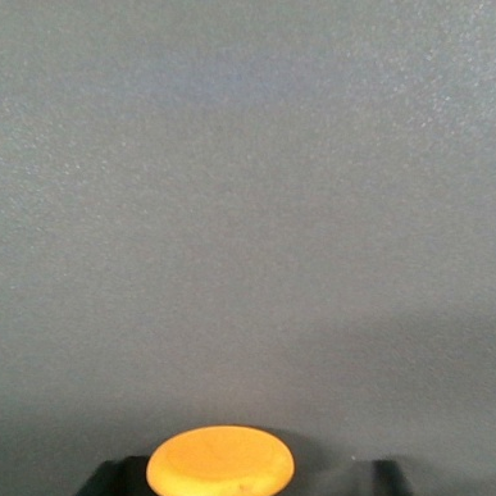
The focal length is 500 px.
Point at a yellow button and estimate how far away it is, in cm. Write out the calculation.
Position in the image: (222, 468)
Edge pixels: (148, 469), (292, 469)
Apparent span = 292 − 148 = 144 px
Real span ≈ 4.0 cm
Distance from the camera = focal length × real span / apparent span = 500 × 4.0 / 144 = 13.9 cm
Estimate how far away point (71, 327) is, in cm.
15.2
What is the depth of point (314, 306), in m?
0.151
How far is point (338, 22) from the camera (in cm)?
14.1
